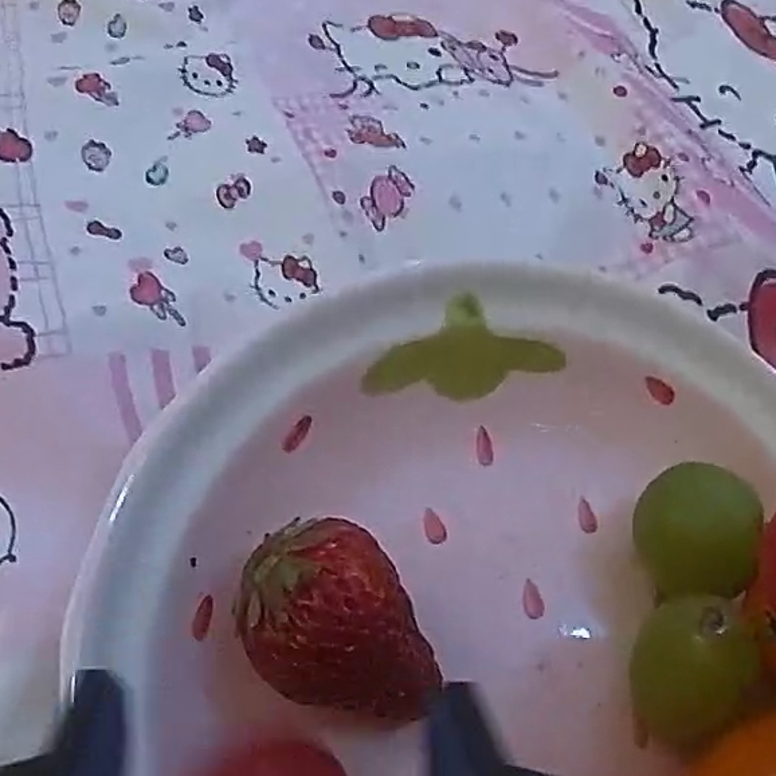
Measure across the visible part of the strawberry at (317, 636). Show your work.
Actual size ≈ 3.2 cm
Edge pixels: (249, 665), (410, 597)
Apparent size = sqrt((410 - 249)^2 + (665 - 597)^2) = 175 px
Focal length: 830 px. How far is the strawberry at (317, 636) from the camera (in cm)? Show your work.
Depth = focal length * actual size / apparent size = 830 * 3.2 / 175 = 15.2 cm
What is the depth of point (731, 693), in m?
0.147
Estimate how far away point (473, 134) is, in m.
0.217
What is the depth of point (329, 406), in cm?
17.9
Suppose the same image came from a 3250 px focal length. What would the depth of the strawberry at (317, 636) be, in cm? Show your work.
Depth = focal length * actual size / apparent size = 3250 * 3.2 / 175 = 59.4 cm
